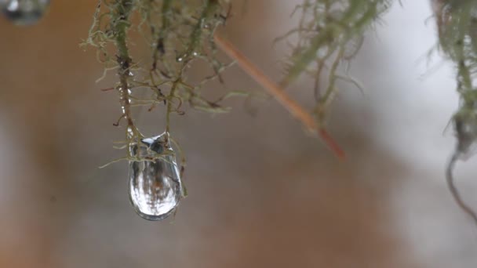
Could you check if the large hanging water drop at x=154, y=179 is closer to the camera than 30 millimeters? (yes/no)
no
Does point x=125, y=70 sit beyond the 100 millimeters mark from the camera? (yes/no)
no
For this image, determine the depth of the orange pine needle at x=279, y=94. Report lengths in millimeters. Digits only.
49
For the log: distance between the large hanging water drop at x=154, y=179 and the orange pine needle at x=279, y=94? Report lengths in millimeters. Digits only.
17
